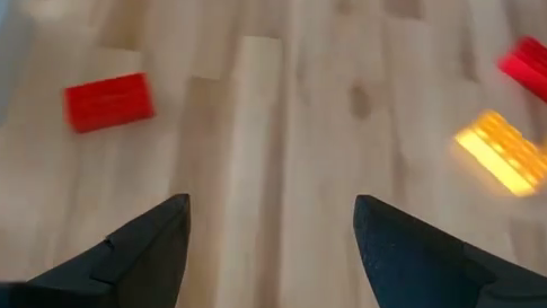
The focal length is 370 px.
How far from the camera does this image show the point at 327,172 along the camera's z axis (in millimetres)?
293

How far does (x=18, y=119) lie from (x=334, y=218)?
25.5 centimetres

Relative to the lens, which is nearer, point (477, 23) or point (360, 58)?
point (360, 58)

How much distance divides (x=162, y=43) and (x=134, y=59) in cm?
2.8

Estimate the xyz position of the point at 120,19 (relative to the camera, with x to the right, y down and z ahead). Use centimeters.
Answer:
(-13.6, -11.9, 31.1)

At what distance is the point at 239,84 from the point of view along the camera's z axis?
308 millimetres

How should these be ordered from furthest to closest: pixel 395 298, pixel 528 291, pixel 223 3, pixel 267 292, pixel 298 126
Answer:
pixel 223 3 > pixel 298 126 > pixel 267 292 > pixel 395 298 > pixel 528 291

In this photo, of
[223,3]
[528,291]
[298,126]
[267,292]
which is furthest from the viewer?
[223,3]

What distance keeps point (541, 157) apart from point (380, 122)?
0.417 ft

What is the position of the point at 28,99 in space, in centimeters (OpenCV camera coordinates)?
(-19.4, -4.3, 27.4)

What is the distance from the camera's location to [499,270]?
6.8 centimetres

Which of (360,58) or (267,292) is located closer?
(267,292)

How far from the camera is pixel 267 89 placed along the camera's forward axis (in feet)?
1.02

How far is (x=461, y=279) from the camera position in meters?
0.07

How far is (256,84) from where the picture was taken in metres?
0.31

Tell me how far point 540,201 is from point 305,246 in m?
0.20

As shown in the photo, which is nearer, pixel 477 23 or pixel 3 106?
pixel 3 106

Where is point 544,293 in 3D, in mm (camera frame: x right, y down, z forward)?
(38, 20, 54)

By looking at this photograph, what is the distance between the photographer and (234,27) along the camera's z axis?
32.6cm

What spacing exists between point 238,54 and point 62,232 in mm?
198

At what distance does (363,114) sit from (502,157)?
0.365 ft

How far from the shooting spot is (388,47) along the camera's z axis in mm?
344

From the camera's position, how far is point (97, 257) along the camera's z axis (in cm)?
6.5
